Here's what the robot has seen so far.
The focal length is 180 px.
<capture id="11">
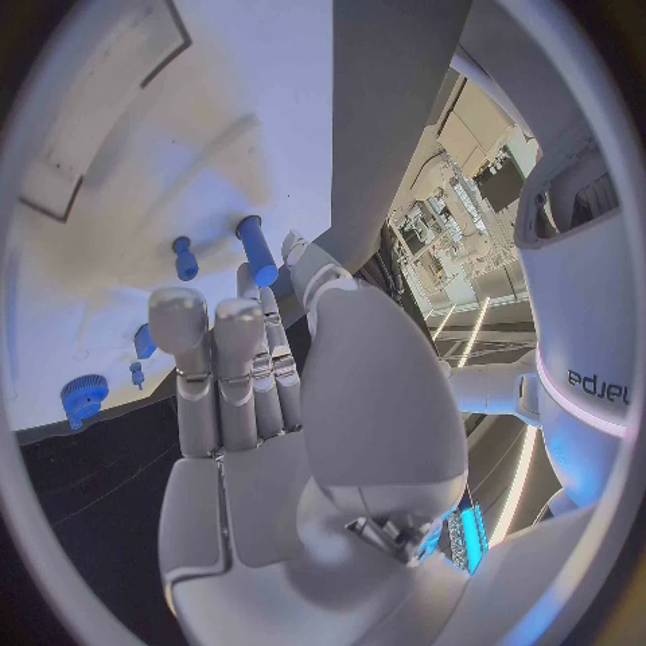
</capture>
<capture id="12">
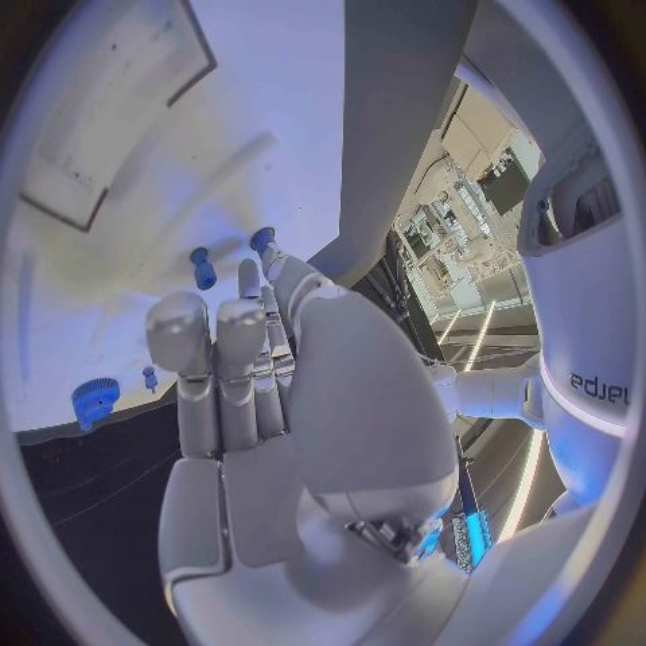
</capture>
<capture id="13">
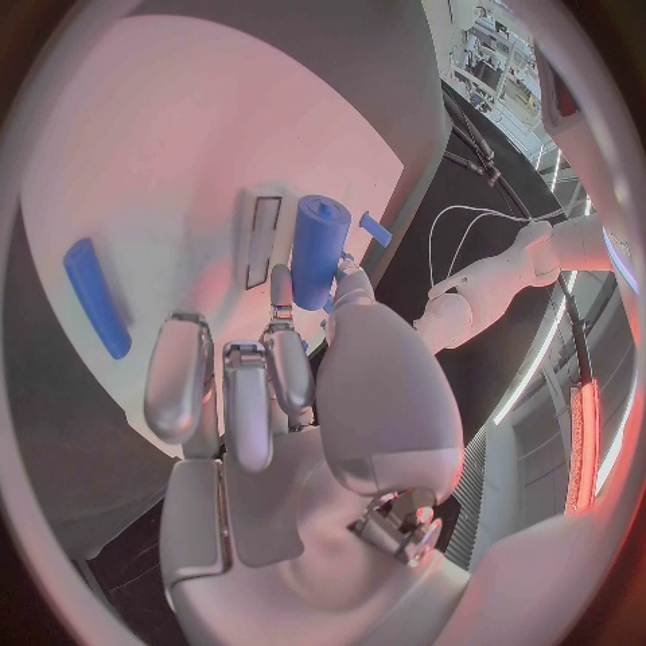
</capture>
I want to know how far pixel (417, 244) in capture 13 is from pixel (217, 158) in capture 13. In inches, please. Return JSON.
{"answer_in": 29.1}

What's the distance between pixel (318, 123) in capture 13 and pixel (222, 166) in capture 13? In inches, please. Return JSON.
{"answer_in": 2.8}

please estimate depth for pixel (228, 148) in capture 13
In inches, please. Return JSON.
{"answer_in": 2.7}

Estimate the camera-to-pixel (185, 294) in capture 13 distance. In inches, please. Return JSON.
{"answer_in": 3.7}

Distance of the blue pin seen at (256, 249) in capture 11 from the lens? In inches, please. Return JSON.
{"answer_in": 4.6}

